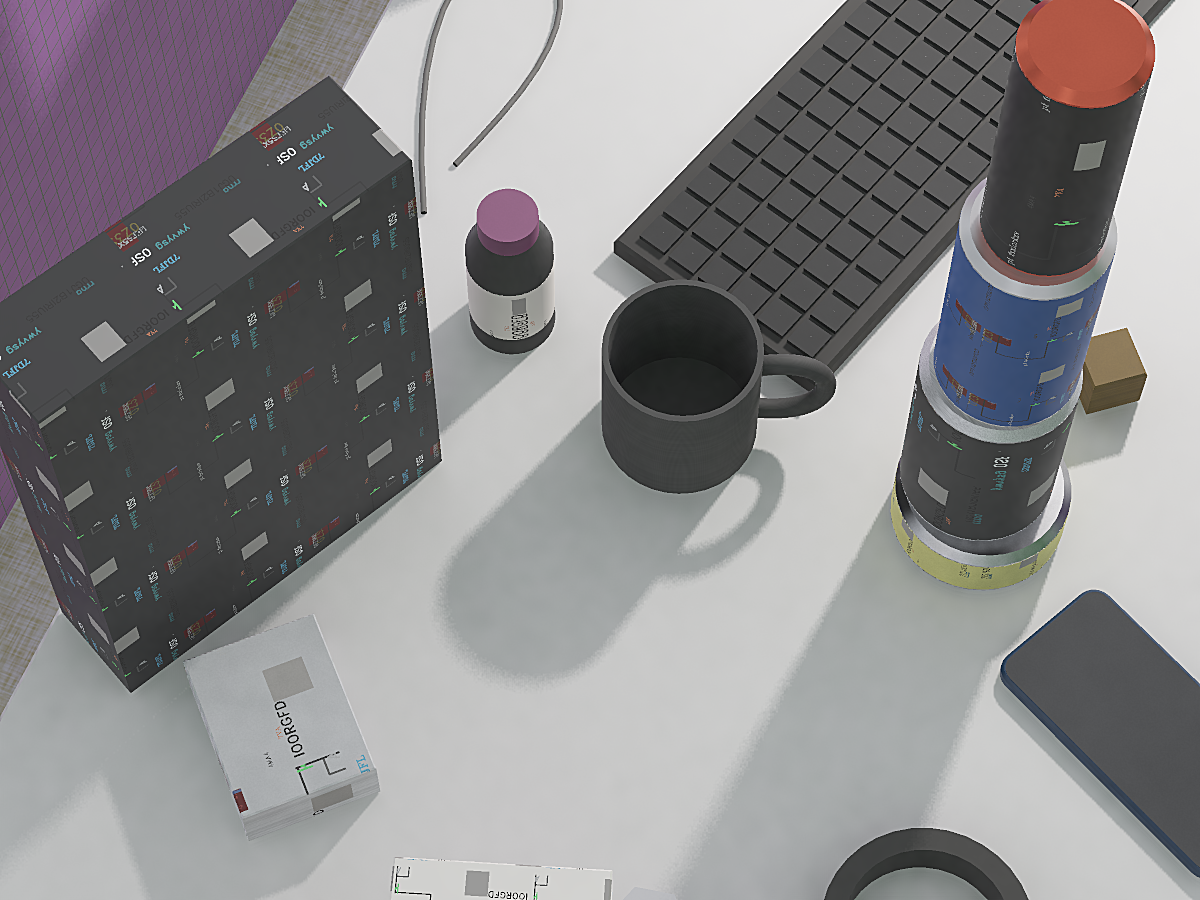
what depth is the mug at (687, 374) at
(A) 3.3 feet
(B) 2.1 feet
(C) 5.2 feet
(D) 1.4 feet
(C)
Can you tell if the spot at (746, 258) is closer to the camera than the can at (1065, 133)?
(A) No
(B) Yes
(A)
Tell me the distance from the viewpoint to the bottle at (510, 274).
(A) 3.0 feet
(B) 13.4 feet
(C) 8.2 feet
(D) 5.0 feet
(D)
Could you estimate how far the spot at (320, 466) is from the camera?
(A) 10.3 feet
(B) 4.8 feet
(B)
